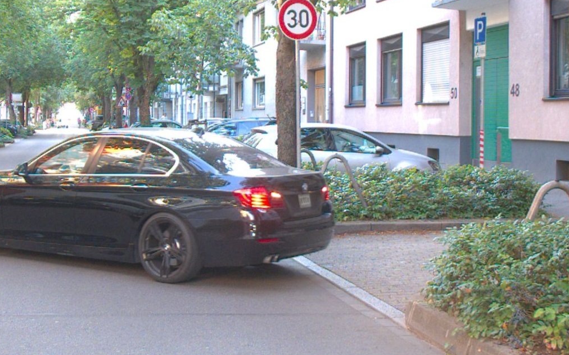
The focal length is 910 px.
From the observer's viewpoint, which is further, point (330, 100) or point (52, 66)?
point (52, 66)

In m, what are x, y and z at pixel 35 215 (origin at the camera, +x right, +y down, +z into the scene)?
(-2.67, 0.40, 9.58)

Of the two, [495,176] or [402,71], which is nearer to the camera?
[495,176]

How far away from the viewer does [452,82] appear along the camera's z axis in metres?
22.5

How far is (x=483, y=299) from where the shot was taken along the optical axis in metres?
6.18

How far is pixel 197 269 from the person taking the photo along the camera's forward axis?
28.6 ft

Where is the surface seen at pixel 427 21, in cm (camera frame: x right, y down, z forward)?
(372, -389, 2401)

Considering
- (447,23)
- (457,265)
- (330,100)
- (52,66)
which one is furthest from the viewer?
(52,66)

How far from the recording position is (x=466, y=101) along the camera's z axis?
2218cm

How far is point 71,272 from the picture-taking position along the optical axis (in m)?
9.04

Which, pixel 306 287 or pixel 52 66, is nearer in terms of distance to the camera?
pixel 306 287

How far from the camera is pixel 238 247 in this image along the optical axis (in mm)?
8482

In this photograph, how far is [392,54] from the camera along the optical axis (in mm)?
28065

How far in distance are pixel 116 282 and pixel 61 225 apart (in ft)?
3.84

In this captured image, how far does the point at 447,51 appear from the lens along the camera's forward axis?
76.1 feet

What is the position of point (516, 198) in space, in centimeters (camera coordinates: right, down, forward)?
(333, 27, 1358)

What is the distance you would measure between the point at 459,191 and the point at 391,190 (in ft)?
3.43

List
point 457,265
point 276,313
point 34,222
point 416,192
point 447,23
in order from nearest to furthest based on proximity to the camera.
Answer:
point 457,265 < point 276,313 < point 34,222 < point 416,192 < point 447,23

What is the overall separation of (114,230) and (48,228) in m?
0.99

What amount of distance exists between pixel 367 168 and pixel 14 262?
22.5ft

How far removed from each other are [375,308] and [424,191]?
5877mm

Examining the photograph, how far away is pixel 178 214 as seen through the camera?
8.72 meters

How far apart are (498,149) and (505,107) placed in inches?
37.1
